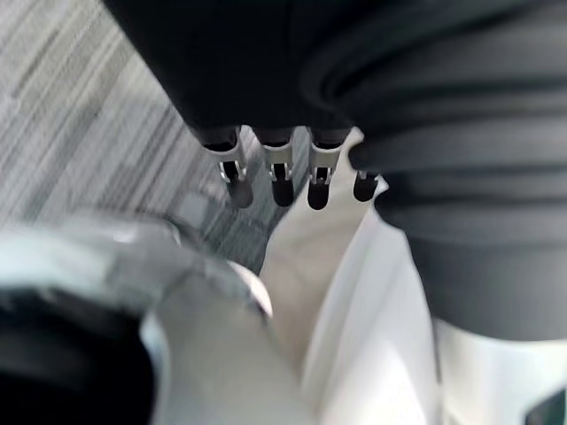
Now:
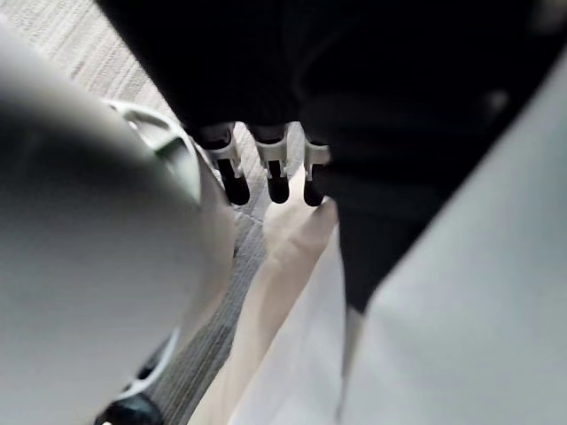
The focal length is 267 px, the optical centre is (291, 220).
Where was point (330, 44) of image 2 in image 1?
on the gripper
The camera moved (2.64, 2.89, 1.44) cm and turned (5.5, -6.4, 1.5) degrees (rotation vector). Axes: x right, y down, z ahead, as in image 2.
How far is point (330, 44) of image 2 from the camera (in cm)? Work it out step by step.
Same point in image 1: it moves with the camera, so can't triangulate
Depth ~ 5.3 cm
